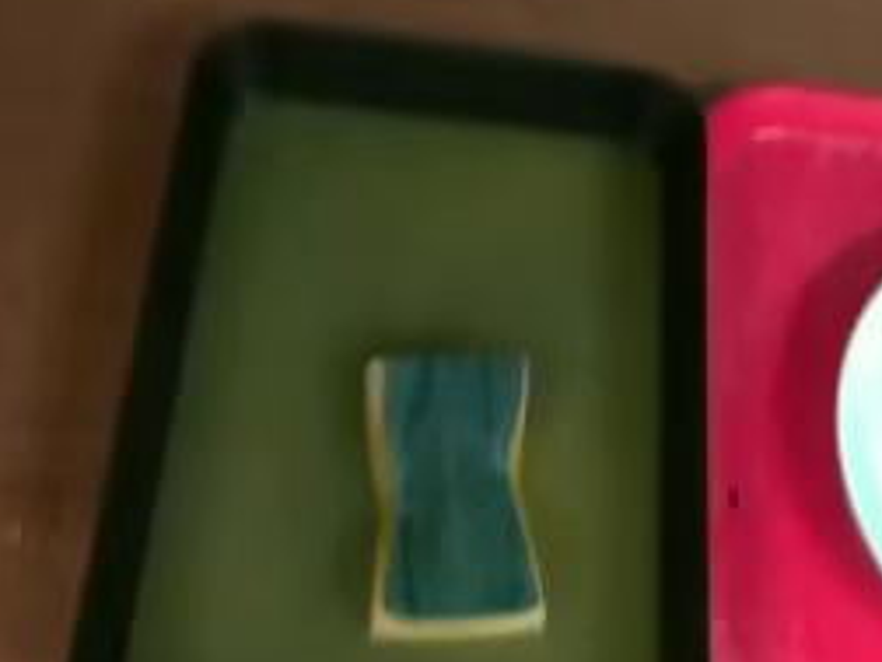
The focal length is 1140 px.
Is a small cleared corner of the counter enough for the narrow dark green plastic tray at pixel <491, 92> if it's enough for the sponge?
Answer:
no
Which one is the better candidate to be covered up by placing the other over it, the narrow dark green plastic tray at pixel <491, 92> or the sponge?
Answer:
the sponge
